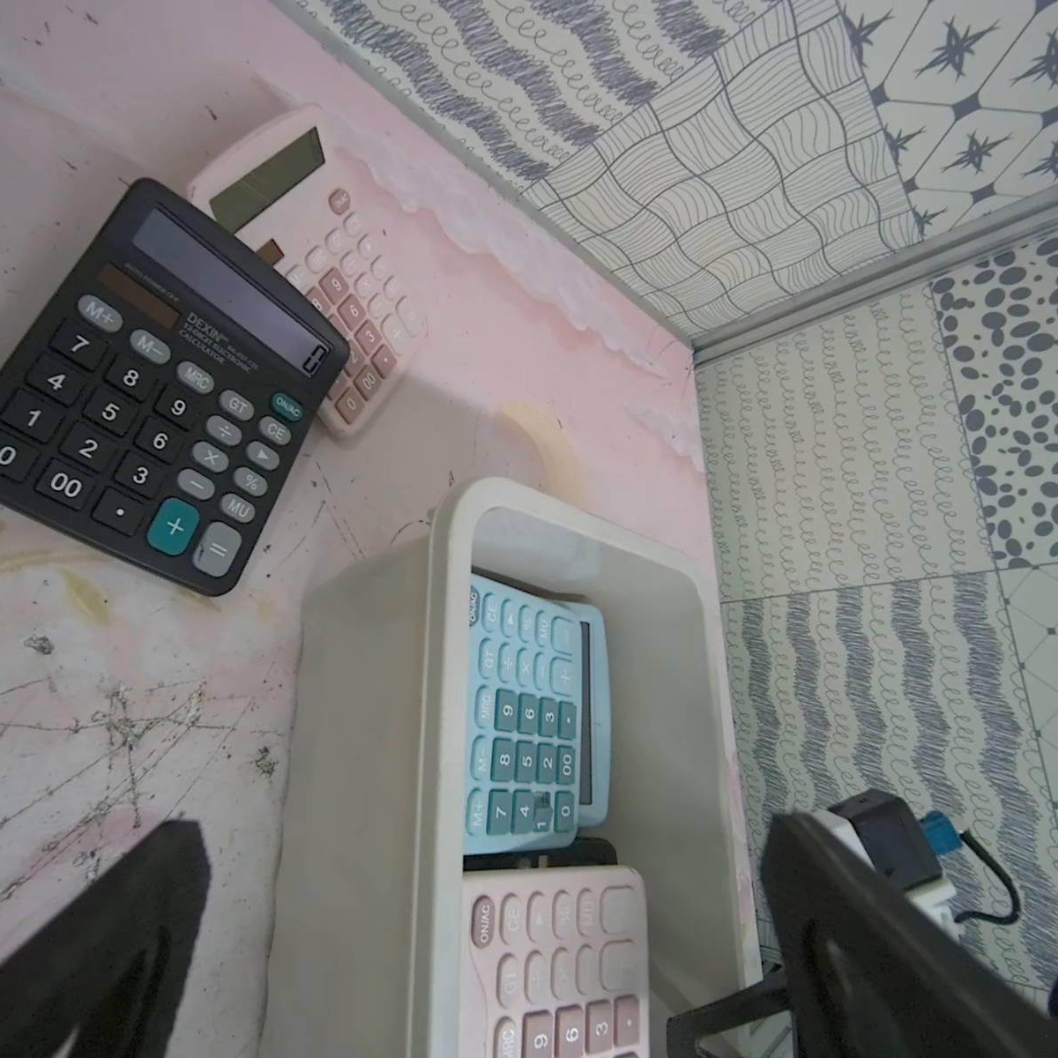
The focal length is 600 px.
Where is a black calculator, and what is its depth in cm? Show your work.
Location: (135, 428)
Edge pixels: (77, 537), (263, 258)
Apparent size = √((263 − 77)² + (537 − 258)²) = 335 px
Actual size ≈ 14.6 cm
Distance from the camera = focal length × actual size ÷ apparent size = 600 × 14.6 ÷ 335 = 26.1 cm
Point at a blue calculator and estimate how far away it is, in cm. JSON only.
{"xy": [534, 641], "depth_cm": 32.3}
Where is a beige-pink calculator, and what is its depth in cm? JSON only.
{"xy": [276, 189], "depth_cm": 32.2}
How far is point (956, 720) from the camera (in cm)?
61.0
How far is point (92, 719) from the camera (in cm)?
24.6
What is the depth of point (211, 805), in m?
0.273
